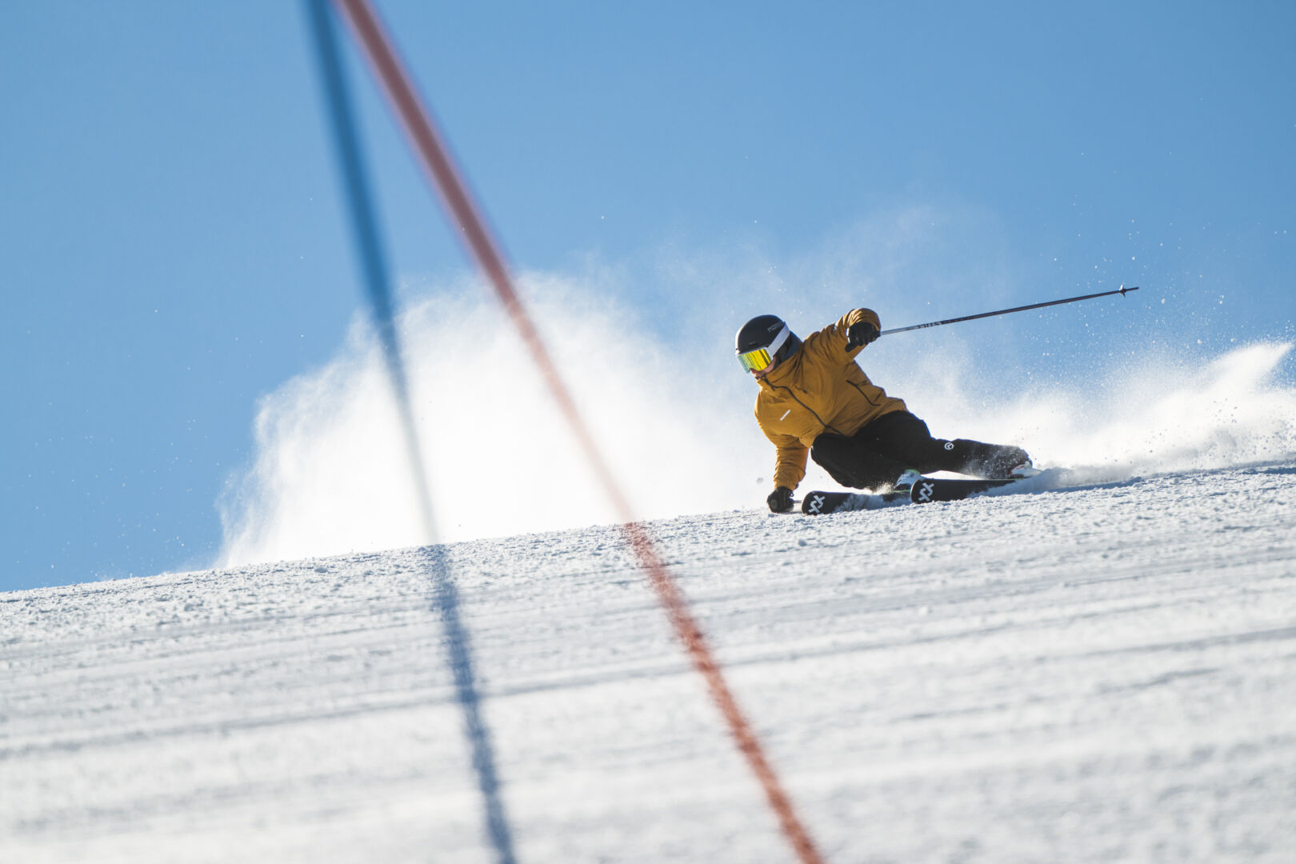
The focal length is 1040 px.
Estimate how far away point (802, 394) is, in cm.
485.2
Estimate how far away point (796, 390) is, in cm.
486.5
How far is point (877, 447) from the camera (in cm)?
481.5
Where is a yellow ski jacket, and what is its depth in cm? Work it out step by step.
Location: (818, 397)
Opposite edges: (774, 483), (876, 314)
Apparent size = √((876 − 774)² + (483 − 314)²) = 197 px
Physical size ≈ 93.0 cm
Distance from the camera = focal length × physical size / apparent size = 1040 × 93.0 / 197 = 491.0 cm
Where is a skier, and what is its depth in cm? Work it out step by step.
Location: (848, 414)
Opposite edges: (736, 349), (1026, 473)
Apparent size = √((1026 − 736)² + (473 − 349)²) = 315 px
Physical size ≈ 146.7 cm
Distance from the camera = focal length × physical size / apparent size = 1040 × 146.7 / 315 = 484.3 cm
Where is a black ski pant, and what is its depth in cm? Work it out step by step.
Location: (903, 452)
Opposite edges: (810, 452), (1028, 458)
Apparent size = √((1028 − 810)² + (458 − 452)²) = 218 px
Physical size ≈ 99.3 cm
Distance from the camera = focal length × physical size / apparent size = 1040 × 99.3 / 218 = 473.7 cm
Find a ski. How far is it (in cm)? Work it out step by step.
Location: (951, 489)
Opposite edges: (909, 493), (1022, 478)
Apparent size = √((1022 − 909)² + (493 − 478)²) = 114 px
Physical size ≈ 47.2 cm
Distance from the camera = focal length × physical size / apparent size = 1040 × 47.2 / 114 = 430.6 cm
